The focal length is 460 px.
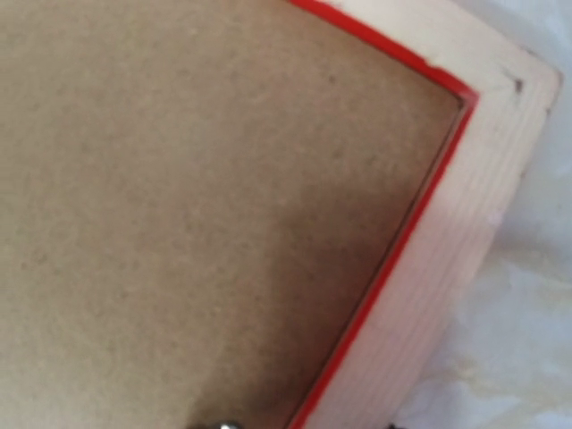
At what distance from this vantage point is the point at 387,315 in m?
0.091

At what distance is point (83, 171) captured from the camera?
9.7cm

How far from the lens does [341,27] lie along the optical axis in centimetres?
9.8

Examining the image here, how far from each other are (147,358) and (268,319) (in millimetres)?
29

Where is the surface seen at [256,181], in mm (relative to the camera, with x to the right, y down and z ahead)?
(-5, -7, 98)

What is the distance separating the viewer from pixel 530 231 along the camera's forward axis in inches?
4.26

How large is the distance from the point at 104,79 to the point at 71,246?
38 millimetres

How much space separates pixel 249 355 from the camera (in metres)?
0.099

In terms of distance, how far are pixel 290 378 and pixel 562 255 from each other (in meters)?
0.077

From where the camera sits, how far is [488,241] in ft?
0.296

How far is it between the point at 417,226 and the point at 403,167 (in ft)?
0.048

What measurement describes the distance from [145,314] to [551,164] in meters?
0.107

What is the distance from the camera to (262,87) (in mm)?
98

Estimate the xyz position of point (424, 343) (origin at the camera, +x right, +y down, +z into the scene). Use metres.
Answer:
(0.030, 0.027, 0.091)

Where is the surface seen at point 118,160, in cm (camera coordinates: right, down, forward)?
(-3.6, -1.2, 9.7)

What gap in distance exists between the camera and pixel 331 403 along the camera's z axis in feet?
0.301

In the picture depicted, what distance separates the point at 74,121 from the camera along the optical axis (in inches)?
3.82

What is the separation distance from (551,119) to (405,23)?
5.0cm
